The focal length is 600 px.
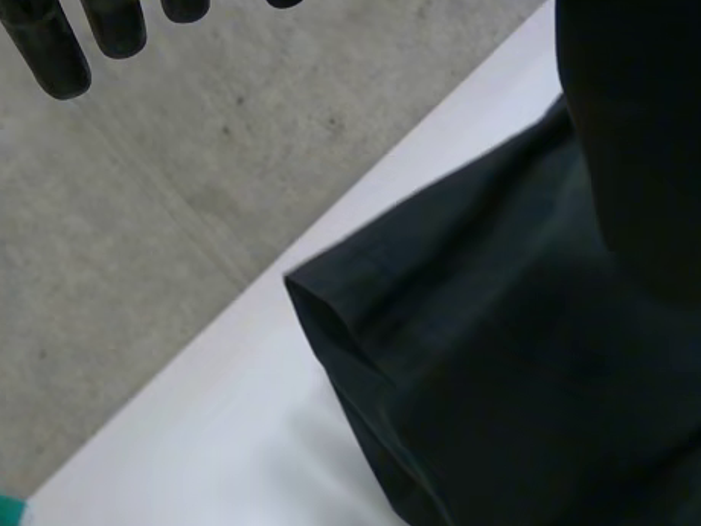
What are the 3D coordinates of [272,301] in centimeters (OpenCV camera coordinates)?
(-7.7, 3.7, 57.9)

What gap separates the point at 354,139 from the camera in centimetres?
74.6

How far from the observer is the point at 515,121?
20.96 inches

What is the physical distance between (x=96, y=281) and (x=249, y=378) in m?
0.259

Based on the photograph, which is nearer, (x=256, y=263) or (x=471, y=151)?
(x=471, y=151)

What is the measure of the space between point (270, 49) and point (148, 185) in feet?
0.714

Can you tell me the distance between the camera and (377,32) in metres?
0.754

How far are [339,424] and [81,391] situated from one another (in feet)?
1.326

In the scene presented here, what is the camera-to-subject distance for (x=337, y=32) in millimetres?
730

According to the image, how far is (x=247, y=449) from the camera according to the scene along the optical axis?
37.1 centimetres

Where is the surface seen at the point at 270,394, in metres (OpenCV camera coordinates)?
(-0.056, 0.090, 0.414)

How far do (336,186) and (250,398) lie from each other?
36.6cm

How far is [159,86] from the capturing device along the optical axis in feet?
2.091

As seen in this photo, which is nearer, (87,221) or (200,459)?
(200,459)

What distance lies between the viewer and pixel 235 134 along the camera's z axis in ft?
2.227

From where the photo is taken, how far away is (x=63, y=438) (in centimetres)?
61.0

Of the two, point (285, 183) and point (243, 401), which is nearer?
point (243, 401)

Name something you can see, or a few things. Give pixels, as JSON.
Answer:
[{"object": "leg hems", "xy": [497, 380]}]
